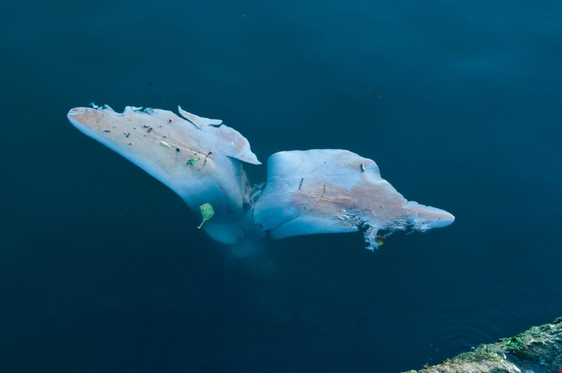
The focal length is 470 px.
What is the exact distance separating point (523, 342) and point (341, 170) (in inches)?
80.5

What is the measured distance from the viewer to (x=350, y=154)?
4.62 m

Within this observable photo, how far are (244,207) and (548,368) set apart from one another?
2662mm

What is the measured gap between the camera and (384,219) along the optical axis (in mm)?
4301

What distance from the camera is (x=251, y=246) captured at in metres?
4.35

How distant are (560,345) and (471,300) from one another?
3.25 ft

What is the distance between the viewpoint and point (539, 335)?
3.40 meters

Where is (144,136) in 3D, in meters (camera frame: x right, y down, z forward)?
(-1.25, -0.46, 4.32)

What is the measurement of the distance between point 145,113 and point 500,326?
379cm

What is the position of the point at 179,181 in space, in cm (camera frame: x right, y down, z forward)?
(-90, -4, 421)

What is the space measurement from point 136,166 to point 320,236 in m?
1.88

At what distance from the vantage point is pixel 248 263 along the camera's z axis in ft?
14.2

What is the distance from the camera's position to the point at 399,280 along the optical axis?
4.29 metres

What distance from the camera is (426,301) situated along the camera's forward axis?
4.23m

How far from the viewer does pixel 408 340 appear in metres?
4.08

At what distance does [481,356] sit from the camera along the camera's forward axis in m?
3.41

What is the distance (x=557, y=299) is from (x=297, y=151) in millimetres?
2704

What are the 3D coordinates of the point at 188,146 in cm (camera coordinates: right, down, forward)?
(-85, -37, 436)
